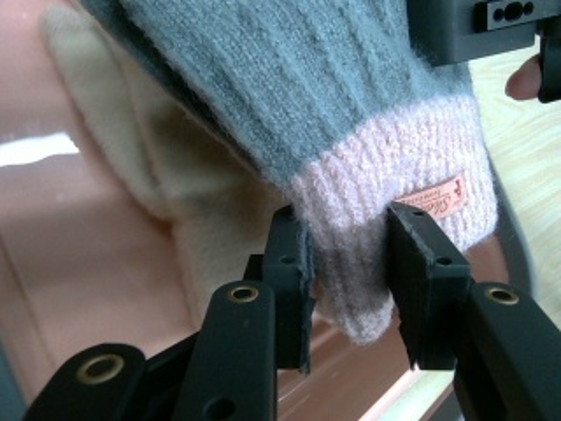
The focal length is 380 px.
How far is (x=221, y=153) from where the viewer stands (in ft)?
0.525

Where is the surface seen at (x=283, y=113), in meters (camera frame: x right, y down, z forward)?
(0.001, -0.022, 0.085)

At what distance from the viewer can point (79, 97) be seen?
0.168m

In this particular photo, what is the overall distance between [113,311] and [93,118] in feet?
0.266

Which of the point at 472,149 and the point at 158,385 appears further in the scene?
the point at 472,149

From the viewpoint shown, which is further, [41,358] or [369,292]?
[41,358]

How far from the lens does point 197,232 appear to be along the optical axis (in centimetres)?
15.6

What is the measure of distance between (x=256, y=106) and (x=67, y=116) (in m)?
0.125

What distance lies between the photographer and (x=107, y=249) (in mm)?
168

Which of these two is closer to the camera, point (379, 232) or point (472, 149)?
point (379, 232)

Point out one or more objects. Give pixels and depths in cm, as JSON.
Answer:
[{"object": "small orange label", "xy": [437, 200], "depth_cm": 11.1}, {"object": "grey knit glove", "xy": [312, 79], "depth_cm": 8.8}]

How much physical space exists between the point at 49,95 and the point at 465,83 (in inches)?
6.52

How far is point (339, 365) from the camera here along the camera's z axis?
0.208m

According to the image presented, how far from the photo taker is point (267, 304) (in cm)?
6.7

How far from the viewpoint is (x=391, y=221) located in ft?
0.308

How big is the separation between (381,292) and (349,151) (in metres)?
0.038

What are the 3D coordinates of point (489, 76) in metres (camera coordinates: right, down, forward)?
(0.233, -0.150, 0.402)

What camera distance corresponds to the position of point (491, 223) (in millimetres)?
126
